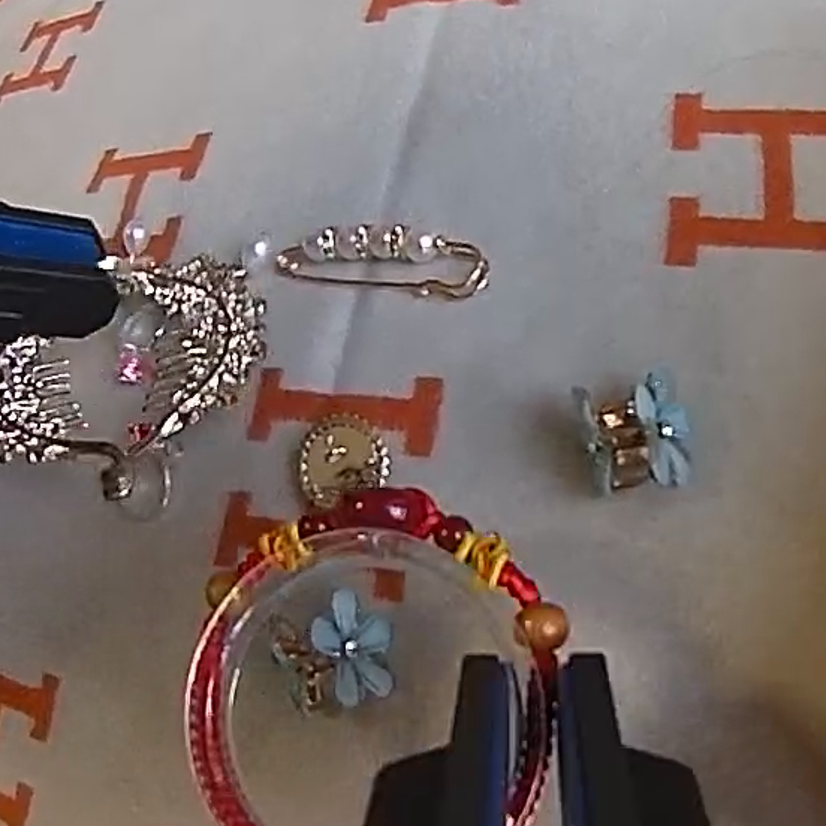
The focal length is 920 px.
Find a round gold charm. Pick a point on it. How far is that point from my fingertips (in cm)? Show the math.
Where the fingertips would meet: pixel (536, 695), depth ~ 12.9 cm
Round gold charm: pixel (346, 455), depth ~ 17.8 cm
Ahead = object depth - fingertip depth = 17.8 - 12.9 = 4.9 cm
Right of the fingertips ~ -3.7 cm
Down from the fingertips ~ -3.4 cm
Straight-line distance = sqrt(ahead**2 + right**2 + down**2) = sqrt(4.9**2 + (-3.7)**2 + (-3.4)**2) = 7.0 cm
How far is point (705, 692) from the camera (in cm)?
14.5
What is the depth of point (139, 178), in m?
0.237
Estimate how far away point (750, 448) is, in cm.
15.7
